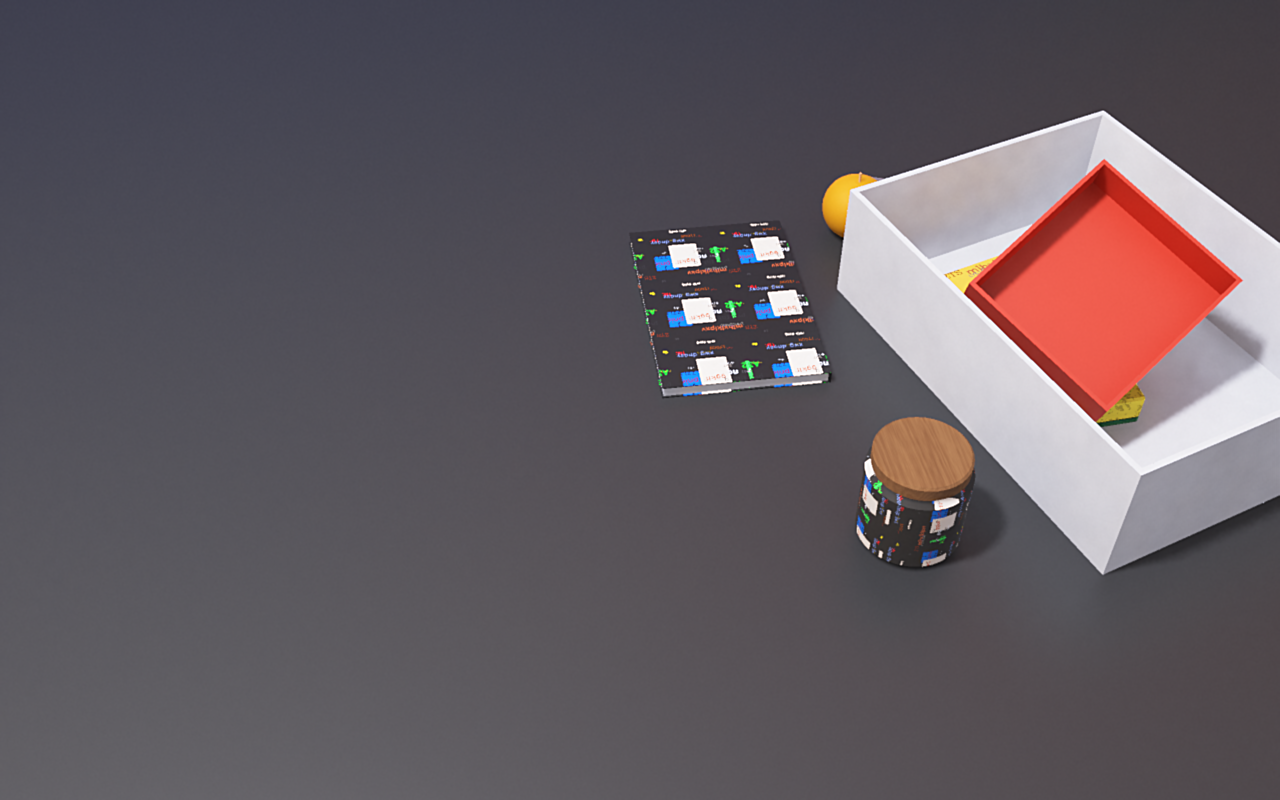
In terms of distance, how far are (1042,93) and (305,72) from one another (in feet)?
2.878

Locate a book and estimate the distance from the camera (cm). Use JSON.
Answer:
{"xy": [726, 310], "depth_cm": 132.5}

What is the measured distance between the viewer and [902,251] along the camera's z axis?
1.235 m

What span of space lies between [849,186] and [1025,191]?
0.181 metres

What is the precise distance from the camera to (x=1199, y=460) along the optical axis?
106.0 cm

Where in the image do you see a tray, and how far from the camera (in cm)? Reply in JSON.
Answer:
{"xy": [1101, 289], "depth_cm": 123.0}

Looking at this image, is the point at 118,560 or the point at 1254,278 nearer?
the point at 118,560

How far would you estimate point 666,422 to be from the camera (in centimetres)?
123.6

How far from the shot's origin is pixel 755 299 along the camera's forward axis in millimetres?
1336

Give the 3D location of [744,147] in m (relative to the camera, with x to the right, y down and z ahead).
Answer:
(0.117, -0.283, 1.542)

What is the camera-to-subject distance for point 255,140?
60.99 inches

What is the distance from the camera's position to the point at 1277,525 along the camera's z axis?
1.152 metres

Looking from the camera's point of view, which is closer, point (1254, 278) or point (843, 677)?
point (843, 677)

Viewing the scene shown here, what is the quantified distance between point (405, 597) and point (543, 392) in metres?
0.253

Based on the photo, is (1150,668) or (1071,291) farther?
(1071,291)

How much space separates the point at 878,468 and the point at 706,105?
0.671m

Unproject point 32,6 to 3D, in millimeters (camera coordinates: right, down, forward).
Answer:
(-778, -504, 1761)

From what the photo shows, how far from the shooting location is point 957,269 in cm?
133.0

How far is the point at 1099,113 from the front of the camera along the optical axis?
1.376m
